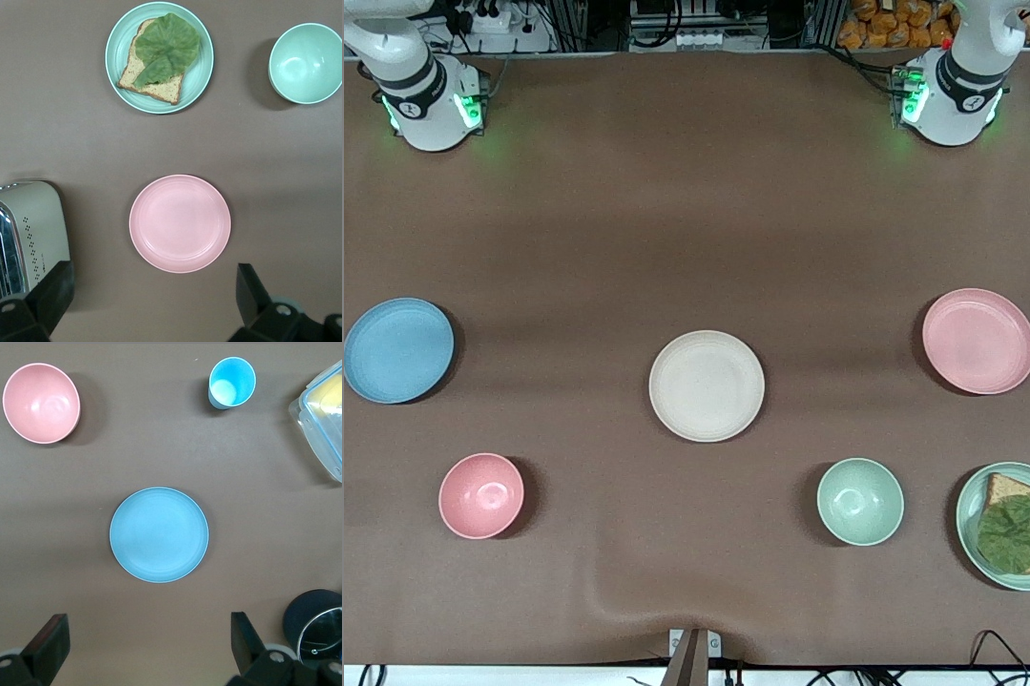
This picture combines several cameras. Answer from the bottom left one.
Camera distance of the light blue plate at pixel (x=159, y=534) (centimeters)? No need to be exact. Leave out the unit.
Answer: 58
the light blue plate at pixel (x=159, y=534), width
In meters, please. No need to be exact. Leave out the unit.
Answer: 0.21
